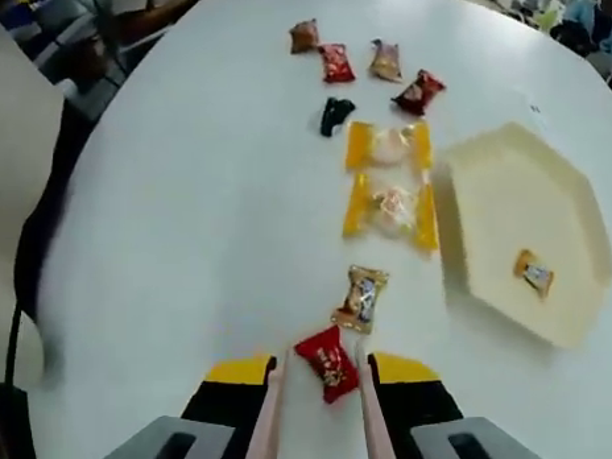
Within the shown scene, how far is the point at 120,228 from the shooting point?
0.681ft

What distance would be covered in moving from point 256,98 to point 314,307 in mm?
213

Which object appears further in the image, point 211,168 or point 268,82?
point 268,82

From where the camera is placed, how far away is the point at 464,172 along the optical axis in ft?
0.691

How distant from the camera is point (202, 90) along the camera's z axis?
0.276m

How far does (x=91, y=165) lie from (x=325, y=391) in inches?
12.52

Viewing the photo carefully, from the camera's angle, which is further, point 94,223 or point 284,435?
point 94,223

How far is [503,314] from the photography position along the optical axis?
6.57 inches

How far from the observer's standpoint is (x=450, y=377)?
0.154 metres

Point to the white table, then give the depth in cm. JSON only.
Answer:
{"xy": [198, 203], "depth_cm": 21.4}

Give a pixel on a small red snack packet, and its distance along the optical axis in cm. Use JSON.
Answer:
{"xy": [326, 362], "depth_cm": 15.7}

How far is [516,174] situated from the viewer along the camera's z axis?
0.214m

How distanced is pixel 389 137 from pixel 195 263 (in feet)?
0.587

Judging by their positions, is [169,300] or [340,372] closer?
[340,372]

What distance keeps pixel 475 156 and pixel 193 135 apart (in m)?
0.268

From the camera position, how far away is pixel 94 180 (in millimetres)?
232

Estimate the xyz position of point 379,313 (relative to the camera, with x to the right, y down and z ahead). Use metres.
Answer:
(0.048, 0.056, 0.177)

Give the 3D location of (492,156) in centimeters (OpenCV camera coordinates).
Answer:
(17.9, -7.1, 22.0)

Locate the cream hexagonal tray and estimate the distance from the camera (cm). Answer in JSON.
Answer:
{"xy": [501, 197], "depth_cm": 20.4}

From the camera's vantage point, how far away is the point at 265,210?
210mm

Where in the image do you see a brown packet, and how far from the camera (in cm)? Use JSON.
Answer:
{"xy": [362, 297], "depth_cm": 17.6}
